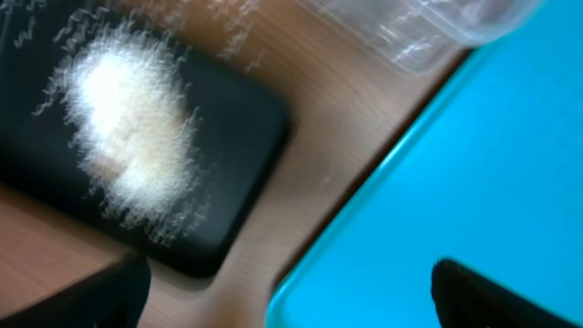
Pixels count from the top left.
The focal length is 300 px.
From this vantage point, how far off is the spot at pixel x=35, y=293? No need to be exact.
31 centimetres
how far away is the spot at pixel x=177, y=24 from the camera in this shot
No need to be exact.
24 centimetres
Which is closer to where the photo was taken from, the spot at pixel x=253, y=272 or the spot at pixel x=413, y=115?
the spot at pixel x=413, y=115
